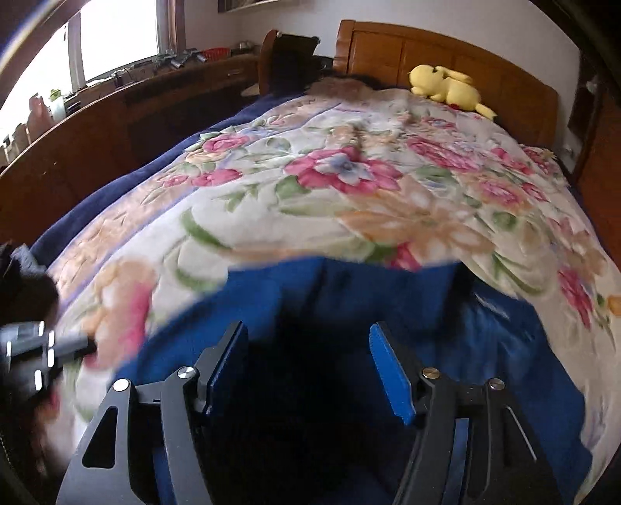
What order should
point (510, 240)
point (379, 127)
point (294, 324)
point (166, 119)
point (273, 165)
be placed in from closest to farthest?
point (294, 324) → point (510, 240) → point (273, 165) → point (379, 127) → point (166, 119)

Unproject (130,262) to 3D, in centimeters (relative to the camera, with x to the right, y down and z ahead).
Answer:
(-21.2, -0.1, 22.6)

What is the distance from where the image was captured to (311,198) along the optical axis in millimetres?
307

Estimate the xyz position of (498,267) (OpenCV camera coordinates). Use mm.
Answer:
(235, 4, 233)

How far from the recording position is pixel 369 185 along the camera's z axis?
34.0cm

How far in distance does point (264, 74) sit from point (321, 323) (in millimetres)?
983

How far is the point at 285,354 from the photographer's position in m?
0.160

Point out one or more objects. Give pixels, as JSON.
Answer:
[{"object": "dark blue sheet", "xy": [98, 206]}]

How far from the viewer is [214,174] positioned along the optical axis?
14.54 inches

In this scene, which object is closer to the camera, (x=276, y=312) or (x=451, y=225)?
(x=276, y=312)

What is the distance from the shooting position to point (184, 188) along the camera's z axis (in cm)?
33.9

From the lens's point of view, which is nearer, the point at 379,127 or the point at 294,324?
the point at 294,324

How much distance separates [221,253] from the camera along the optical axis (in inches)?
9.41

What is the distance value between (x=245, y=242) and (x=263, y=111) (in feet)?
2.002

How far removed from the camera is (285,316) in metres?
0.176

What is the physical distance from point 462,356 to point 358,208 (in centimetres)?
21.2

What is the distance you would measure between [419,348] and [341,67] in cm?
152.6

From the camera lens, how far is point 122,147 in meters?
0.693
